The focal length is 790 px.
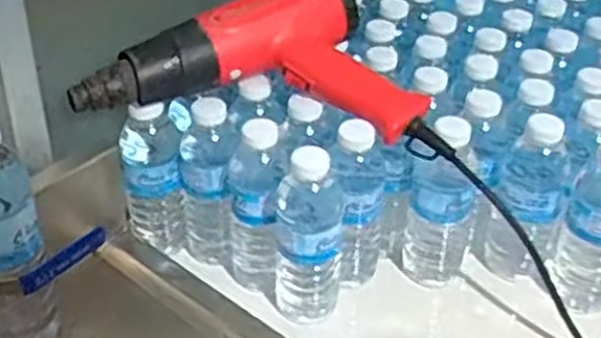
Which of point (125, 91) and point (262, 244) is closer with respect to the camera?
point (125, 91)

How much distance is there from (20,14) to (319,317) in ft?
1.204

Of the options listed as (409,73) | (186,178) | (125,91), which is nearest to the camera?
(125,91)

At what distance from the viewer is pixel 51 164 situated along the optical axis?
0.677 meters

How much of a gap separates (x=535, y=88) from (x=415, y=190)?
0.148 meters

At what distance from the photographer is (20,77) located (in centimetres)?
62.9

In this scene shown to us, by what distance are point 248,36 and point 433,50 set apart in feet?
0.681

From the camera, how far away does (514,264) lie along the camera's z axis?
0.756 m

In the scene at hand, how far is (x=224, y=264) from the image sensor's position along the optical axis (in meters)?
0.771

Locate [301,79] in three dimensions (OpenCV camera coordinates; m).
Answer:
(0.000, -0.079, 0.685)

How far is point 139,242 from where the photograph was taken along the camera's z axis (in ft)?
2.430

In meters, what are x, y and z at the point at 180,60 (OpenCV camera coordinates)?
(-0.104, -0.094, 0.673)

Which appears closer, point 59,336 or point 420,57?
point 59,336

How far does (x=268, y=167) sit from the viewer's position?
0.733 metres

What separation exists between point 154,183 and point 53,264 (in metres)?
0.204

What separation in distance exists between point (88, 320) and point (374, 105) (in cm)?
29.8

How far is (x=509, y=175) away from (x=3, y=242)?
1.448 feet

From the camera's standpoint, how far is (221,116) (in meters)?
0.700

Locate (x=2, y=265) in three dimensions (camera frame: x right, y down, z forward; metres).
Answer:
(-0.214, 0.069, 0.570)

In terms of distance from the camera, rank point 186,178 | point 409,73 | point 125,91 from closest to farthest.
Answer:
point 125,91, point 186,178, point 409,73

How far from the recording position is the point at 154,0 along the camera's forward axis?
91.0 cm

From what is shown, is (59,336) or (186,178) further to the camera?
(186,178)

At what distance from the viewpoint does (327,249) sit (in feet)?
2.194
